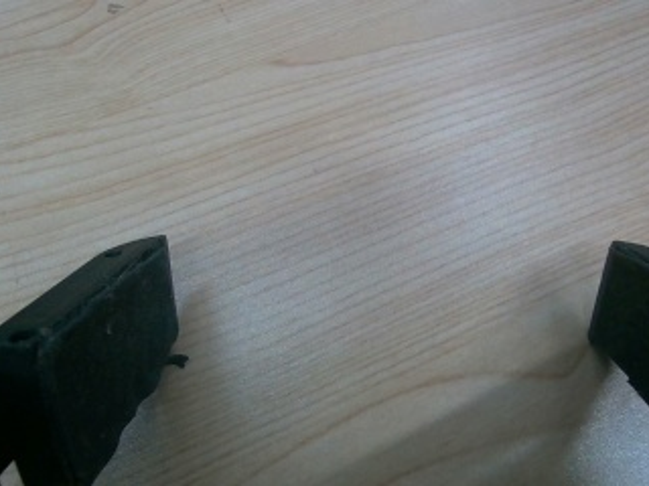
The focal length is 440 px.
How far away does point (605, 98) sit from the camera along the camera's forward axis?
12.7cm

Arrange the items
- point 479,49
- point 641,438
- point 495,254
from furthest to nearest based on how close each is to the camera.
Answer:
point 479,49, point 495,254, point 641,438

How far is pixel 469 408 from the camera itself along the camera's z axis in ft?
0.303

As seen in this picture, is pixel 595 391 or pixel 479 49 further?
pixel 479 49

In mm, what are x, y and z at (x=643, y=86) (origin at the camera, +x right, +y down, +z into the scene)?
(97, -48, 129)

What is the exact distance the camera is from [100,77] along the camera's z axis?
137 millimetres

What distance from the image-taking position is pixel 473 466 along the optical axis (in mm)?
88

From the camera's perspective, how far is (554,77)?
0.131 meters

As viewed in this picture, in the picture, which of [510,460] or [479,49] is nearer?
[510,460]

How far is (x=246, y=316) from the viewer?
104 millimetres

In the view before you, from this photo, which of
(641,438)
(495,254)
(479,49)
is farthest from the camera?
(479,49)

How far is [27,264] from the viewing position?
111 millimetres

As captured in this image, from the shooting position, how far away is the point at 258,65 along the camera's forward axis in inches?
5.41

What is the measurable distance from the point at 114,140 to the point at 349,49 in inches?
2.99

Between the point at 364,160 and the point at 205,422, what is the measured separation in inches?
2.98

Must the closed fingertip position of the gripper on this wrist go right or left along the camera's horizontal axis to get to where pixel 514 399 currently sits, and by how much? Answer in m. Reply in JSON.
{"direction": "right", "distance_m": 0.026}

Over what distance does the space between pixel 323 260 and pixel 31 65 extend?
4.46 inches

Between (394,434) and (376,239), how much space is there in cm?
4.5

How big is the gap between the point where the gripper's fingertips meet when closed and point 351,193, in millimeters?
22

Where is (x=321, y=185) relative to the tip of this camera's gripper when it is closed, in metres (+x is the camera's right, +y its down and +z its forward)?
(-0.015, -0.023, 0.005)

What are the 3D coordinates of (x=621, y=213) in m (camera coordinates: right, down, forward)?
(0.078, -0.008, 0.111)

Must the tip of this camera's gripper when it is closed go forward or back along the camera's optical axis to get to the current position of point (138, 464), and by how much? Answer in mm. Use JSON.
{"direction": "back", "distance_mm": 22}

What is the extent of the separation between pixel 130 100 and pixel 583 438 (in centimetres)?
14.6

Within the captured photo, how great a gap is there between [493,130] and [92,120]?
11.6cm

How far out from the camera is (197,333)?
103 millimetres

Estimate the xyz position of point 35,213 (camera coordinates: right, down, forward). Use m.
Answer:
(-0.075, -0.008, 0.117)

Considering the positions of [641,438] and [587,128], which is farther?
[587,128]
